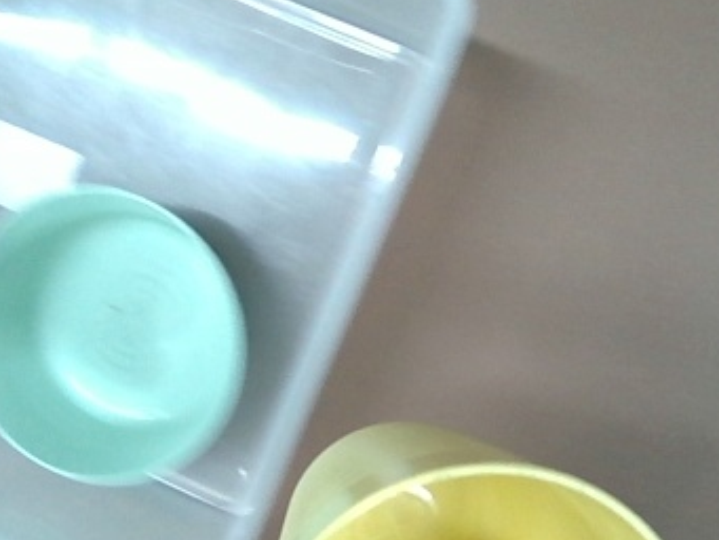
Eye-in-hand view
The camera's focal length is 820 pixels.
Point 448,49 or point 26,266, which one's closer?
=> point 448,49
From the camera, how far is the bowl seen at 102,332?
=> 371 millimeters
Any idea how far the bowl seen at 102,332 is from point 448,49?
=> 209 millimeters
In this picture, how far from the camera is point 578,30?
=> 338 millimeters
